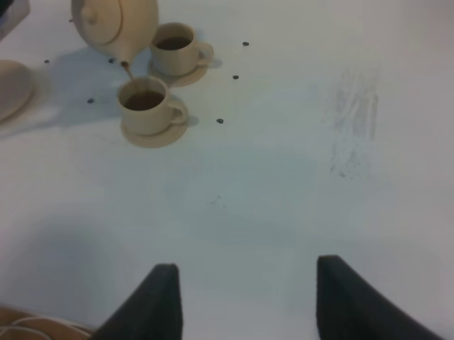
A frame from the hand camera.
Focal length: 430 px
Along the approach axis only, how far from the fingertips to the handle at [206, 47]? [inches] Looks like 17.3 inches.
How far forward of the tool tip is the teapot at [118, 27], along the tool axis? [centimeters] Roughly 30.2 centimeters.
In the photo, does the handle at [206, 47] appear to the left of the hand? yep
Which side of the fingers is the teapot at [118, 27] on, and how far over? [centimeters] Roughly 9.8 centimeters to the left.
